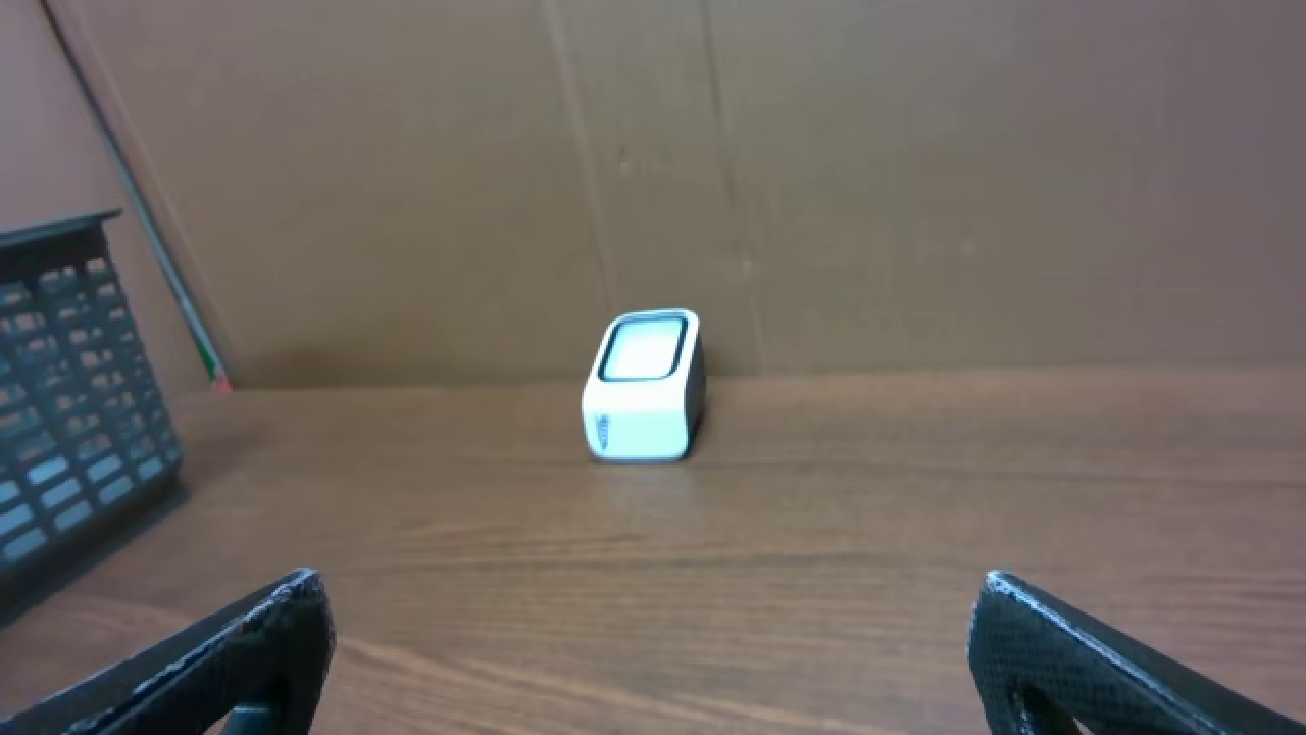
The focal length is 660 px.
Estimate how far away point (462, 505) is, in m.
0.550
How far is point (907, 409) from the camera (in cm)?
55.2
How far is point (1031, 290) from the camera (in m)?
0.554
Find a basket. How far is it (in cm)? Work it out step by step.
Position in the image: (88, 437)
Edge pixels: (90, 215), (90, 552)
Apparent size = 552 - 215 = 337 px
Actual size ~ 29.1 cm
Depth = focal length * actual size / apparent size = 660 * 29.1 / 337 = 57.0 cm
